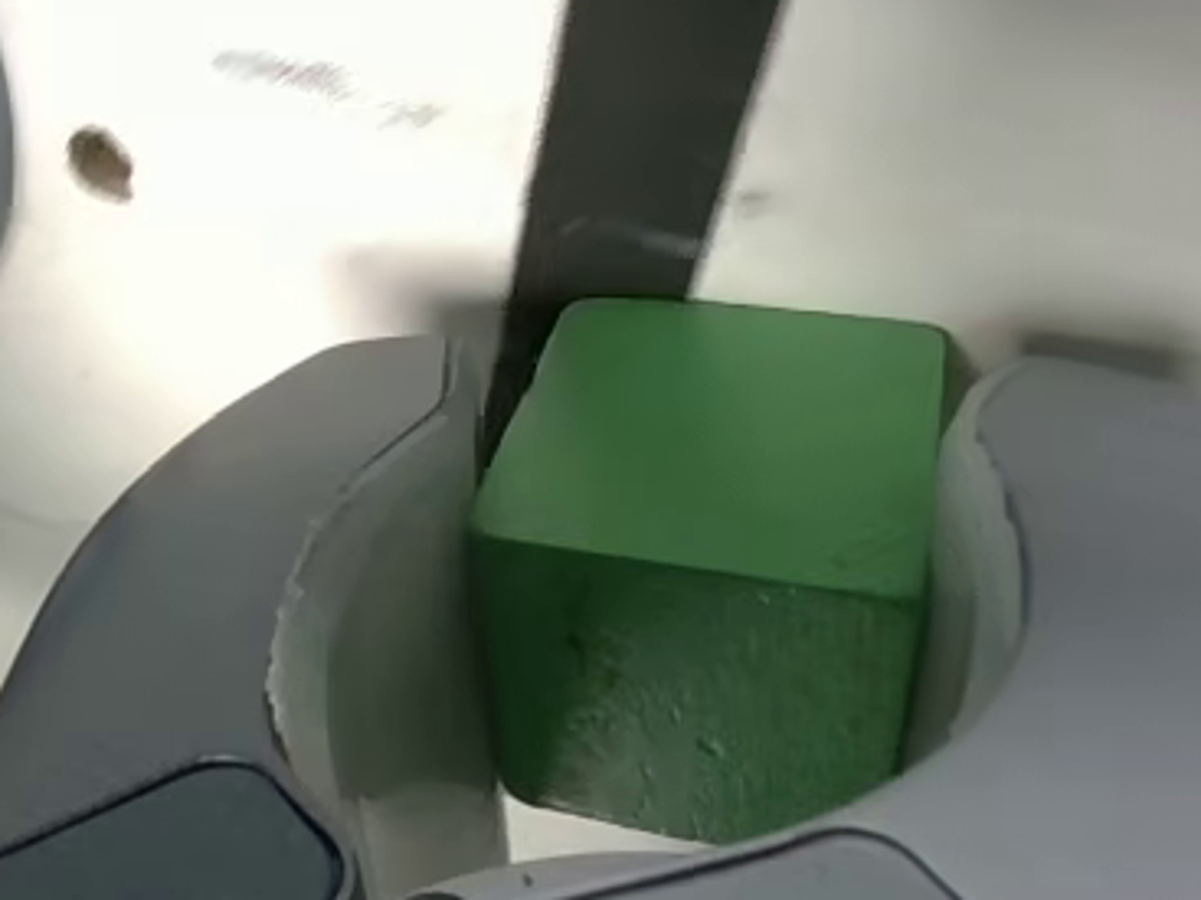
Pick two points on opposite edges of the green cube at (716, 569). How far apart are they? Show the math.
Physical span ≈ 3.8 cm
Endpoints: (473, 537), (927, 598)
Span in pixels = √((927 − 473)² + (598 − 537)²) = 458 px
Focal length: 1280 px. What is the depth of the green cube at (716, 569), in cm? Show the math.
Depth = focal length × physical span / span in pixels = 1280 × 3.8 / 458 = 10.6 cm
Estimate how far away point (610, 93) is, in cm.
12.6
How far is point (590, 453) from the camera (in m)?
0.118
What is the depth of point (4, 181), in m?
0.158
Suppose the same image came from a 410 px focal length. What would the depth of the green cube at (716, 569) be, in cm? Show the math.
Depth = focal length × physical span / span in pixels = 410 × 3.8 / 458 = 3.4 cm
